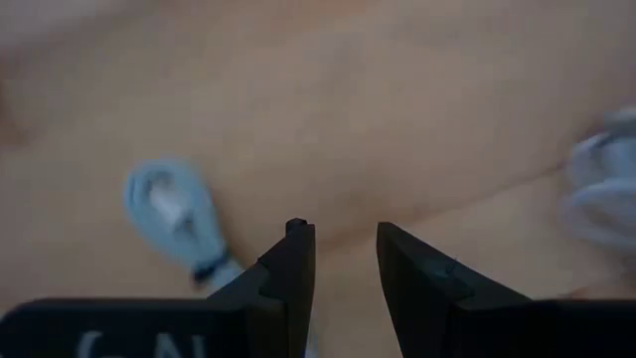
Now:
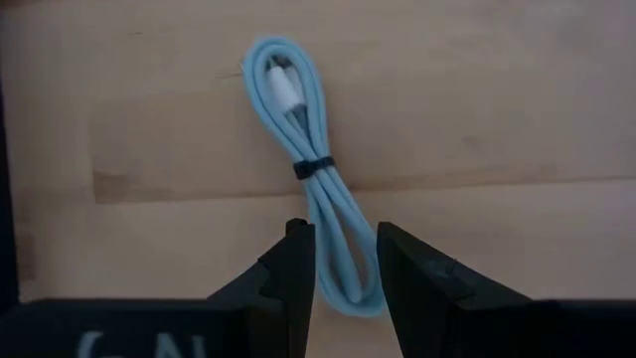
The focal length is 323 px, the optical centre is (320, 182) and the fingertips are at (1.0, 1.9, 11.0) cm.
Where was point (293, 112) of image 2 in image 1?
[181, 225]
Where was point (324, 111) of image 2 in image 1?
[213, 212]
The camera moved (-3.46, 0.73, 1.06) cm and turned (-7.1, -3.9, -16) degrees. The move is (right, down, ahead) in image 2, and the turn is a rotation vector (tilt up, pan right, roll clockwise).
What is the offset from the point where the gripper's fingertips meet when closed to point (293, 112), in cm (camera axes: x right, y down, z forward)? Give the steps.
Match in image 1: (181, 225)
Lens distortion: small
Without the rotation = (181, 225) rotated by (7.1, 3.9, 16) degrees = (206, 149)
Parallax in x = 206 - 293 = -87 px
Pixels from centre = 206 - 320 = -114 px
Depth = (focal length × move right - pixels from centre × move ahead) / parallax = (323 × (-3.46) - (-114) × 1.06) / (-87) = (-1117.58 - (-120.84)) / (-87) = -996.74 / (-87) = 11.5 cm
Right of the camera = (x - centre x) × depth / focal length = (293 - 320) × 11.5 / 323 = -1.0 cm
Down from the camera = (y - centre y) × depth / focal length = (112 - 182) × 11.5 / 323 = -2.5 cm
From the fingertips = (right, down, depth) - fingertips = (-1.0, -2.5, 11.5) - (1.0, 1.9, 11.0) = (-2.0, -4.4, 0.5) cm
Between the fingers? no
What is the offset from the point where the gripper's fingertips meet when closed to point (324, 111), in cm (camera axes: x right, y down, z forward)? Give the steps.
Match in image 1: (213, 212)
Lens distortion: small
Without the rotation = (213, 212) rotated by (7.1, 3.9, 16) degrees = (238, 145)
Parallax in x = 238 - 324 = -86 px
Pixels from centre = 238 - 320 = -82 px
Depth = (focal length × move right - pixels from centre × move ahead) / parallax = (323 × (-3.46) - (-82) × 1.06) / (-86) = (-1117.58 - (-86.92)) / (-86) = -1030.66 / (-86) = 12.0 cm
Right of the camera = (x - centre x) × depth / focal length = (324 - 320) × 12.0 / 323 = 0.1 cm
Down from the camera = (y - centre y) × depth / focal length = (111 - 182) × 12.0 / 323 = -2.6 cm
From the fingertips = (right, down, depth) - fingertips = (0.1, -2.6, 12.0) - (1.0, 1.9, 11.0) = (-0.9, -4.5, 1.0) cm
Between the fingers? no
